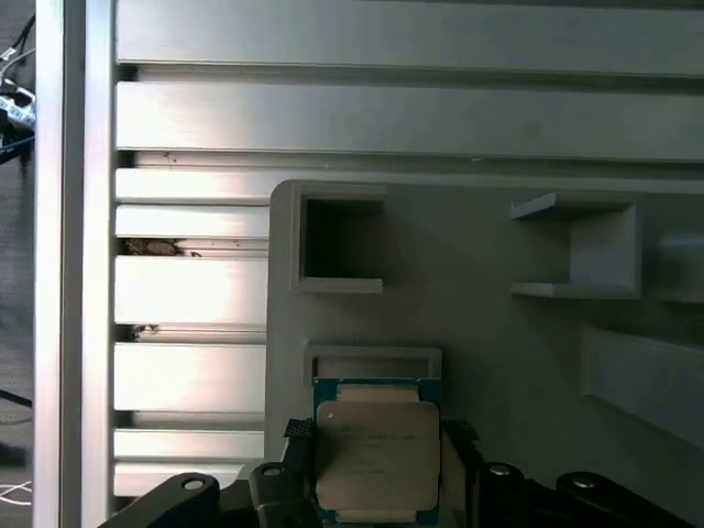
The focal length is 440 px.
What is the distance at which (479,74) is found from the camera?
198 mm

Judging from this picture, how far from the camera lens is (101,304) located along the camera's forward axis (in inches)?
7.70

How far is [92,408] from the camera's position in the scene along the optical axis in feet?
0.643

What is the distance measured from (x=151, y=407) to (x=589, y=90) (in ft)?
0.815

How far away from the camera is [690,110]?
0.199 metres

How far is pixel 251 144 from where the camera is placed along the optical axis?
0.196 meters

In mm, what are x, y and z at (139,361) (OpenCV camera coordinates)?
(-97, 42, 197)

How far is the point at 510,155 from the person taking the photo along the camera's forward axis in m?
0.198

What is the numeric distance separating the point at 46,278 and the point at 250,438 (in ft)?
0.383

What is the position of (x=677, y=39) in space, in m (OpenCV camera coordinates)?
(0.149, -0.106, 0.198)

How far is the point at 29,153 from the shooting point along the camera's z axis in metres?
1.000

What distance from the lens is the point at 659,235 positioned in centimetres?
19.3

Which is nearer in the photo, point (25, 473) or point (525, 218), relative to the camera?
point (525, 218)

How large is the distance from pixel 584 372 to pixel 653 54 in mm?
149

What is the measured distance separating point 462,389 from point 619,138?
136 mm

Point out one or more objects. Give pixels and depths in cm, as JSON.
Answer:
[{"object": "grey plastic tray", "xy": [473, 242], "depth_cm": 19.1}, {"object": "cpu", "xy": [377, 457], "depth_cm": 14.5}, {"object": "low raised block", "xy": [374, 361], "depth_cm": 18.0}]

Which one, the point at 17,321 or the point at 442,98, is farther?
the point at 17,321
